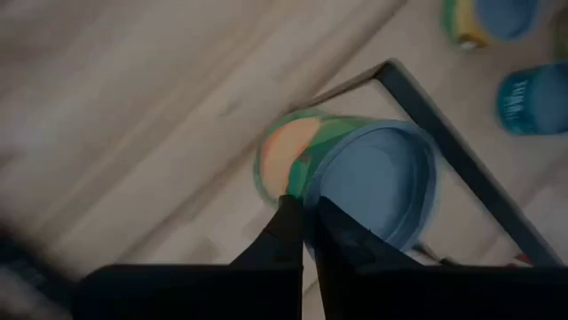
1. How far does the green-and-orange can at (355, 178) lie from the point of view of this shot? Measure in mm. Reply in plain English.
Looking through the camera, the green-and-orange can at (355, 178) is about 114 millimeters away.
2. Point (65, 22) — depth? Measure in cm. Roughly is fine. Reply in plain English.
The distance between the lens and point (65, 22) is 24 centimeters.
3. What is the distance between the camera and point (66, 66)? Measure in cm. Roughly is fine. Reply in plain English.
In camera coordinates, point (66, 66) has a depth of 24 centimeters.
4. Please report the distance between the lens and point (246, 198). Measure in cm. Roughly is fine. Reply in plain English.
The camera is separated from point (246, 198) by 28 centimeters.
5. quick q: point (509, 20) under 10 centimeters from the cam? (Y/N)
N
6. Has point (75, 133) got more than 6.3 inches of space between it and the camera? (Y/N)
Y
